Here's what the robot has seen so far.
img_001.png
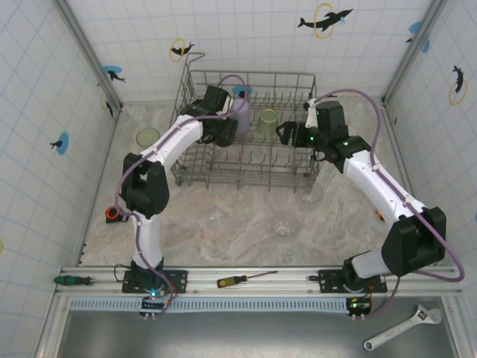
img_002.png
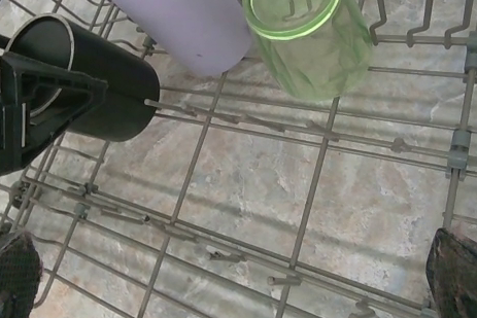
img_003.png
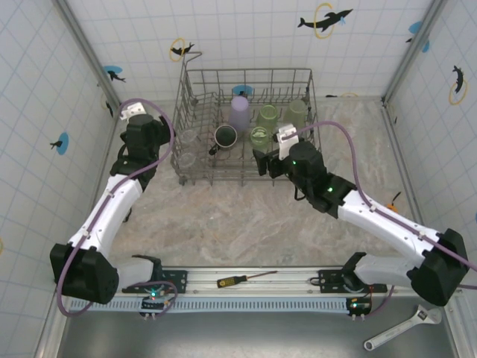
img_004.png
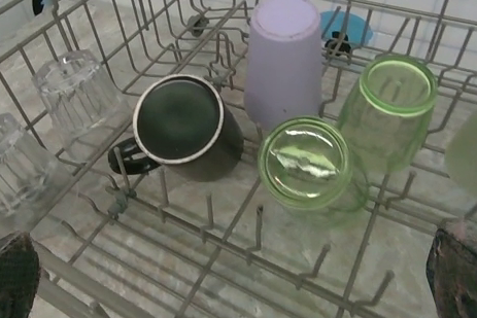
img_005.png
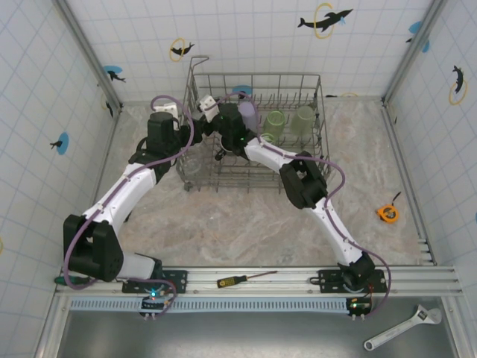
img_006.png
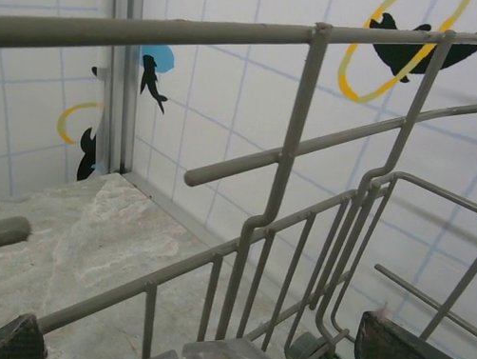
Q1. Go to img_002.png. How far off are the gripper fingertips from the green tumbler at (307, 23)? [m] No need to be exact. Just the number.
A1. 0.18

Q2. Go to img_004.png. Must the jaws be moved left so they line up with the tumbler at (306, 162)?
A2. No

